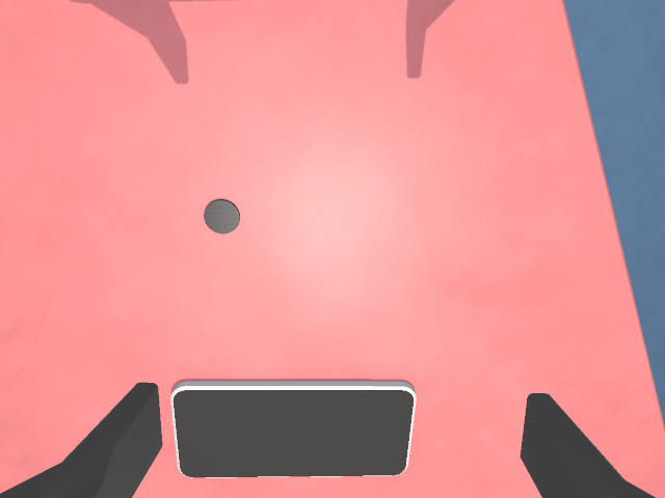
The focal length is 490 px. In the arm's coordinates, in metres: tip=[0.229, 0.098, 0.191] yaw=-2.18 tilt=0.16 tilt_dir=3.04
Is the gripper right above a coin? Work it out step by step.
Coin: at (221, 216)
Spot straight below the gripper: (320, 202)
Offset right in the picture ~ -0.055 m
Offset up in the picture ~ -0.007 m
Picture right, in the arm's axes = (cos(yaw), sin(yaw)) = (cos(-2.18), sin(-2.18)) = (-0.572, -0.820)
Picture up, in the arm's axes = (-sin(yaw), cos(yaw)) = (0.820, -0.572)
Move = offset right * picture right + offset up * picture up = -0.055 * (-0.572, -0.820) + (-0.007) * (0.820, -0.572) = (0.026, 0.049) m
Target = tip + move = (0.229, 0.098) + (0.026, 0.049) = (0.255, 0.147) m
Length of the move = sqrt(0.026**2 + 0.049**2) = 0.055 m
Lined up (within 0.02 m)? 0.055 >= 0.02, so no
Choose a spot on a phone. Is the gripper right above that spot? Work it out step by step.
Phone: at (292, 429)
Spot straight below the gripper: (320, 202)
Offset right in the picture ~ -0.019 m
Offset up in the picture ~ -0.153 m
Picture right, in the arm's axes = (cos(yaw), sin(yaw)) = (cos(-2.18), sin(-2.18)) = (-0.572, -0.820)
Picture up, in the arm's axes = (-sin(yaw), cos(yaw)) = (0.820, -0.572)
Move = offset right * picture right + offset up * picture up = -0.019 * (-0.572, -0.820) + (-0.153) * (0.820, -0.572) = (-0.115, 0.103) m
Target = tip + move = (0.229, 0.098) + (-0.115, 0.103) = (0.114, 0.201) m
Length of the move = sqrt((-0.115)**2 + 0.103**2) = 0.154 m
Lined up (within 0.02 m)? 0.154 >= 0.02, so no
